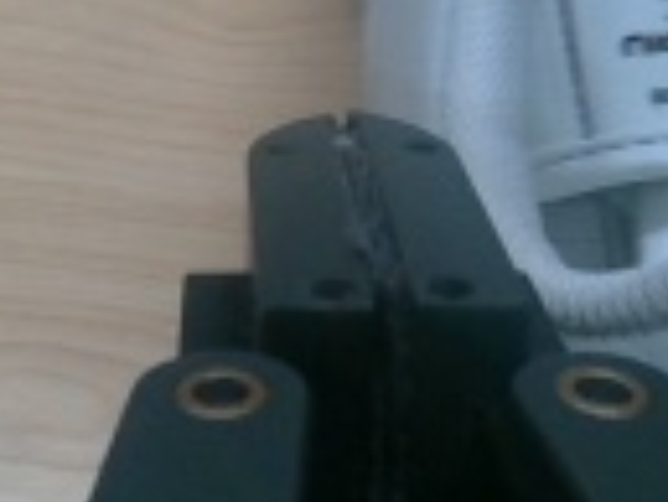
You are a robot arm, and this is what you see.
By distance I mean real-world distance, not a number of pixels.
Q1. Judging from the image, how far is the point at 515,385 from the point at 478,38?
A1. 0.061 metres

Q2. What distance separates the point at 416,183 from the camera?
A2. 0.100 metres

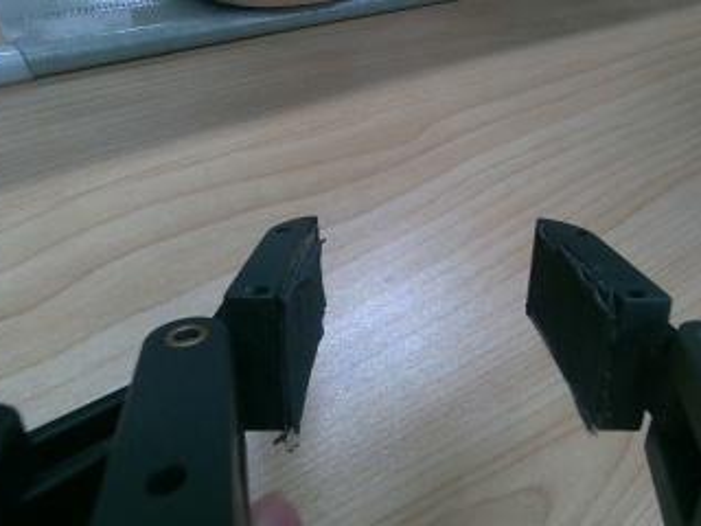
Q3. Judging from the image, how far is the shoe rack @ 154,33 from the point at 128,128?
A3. 0.044 metres

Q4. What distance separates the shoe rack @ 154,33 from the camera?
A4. 0.185 metres

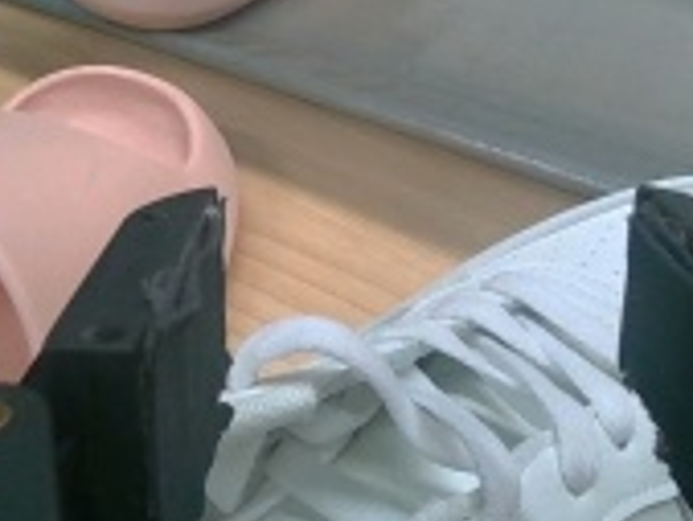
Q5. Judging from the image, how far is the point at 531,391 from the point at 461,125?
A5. 0.194 metres

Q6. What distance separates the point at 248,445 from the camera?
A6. 0.160 metres

